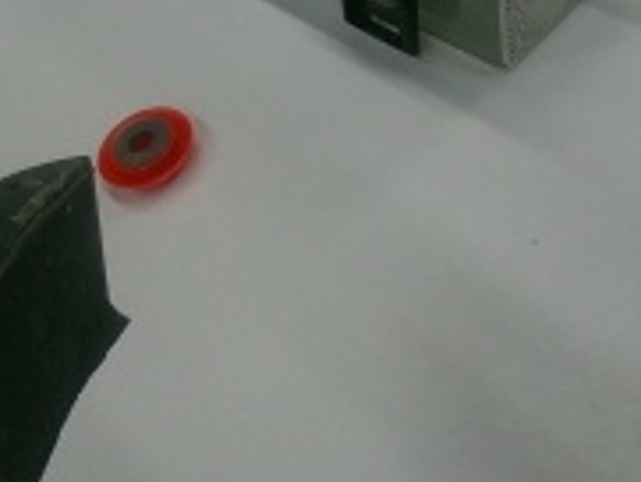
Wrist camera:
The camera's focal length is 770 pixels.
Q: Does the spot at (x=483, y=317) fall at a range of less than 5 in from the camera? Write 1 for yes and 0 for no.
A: 0
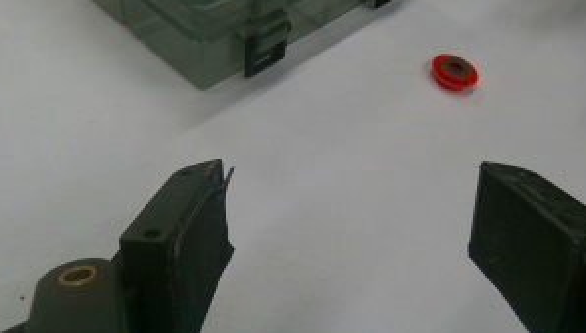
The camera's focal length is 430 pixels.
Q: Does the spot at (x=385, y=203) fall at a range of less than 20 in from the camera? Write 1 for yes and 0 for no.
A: 1
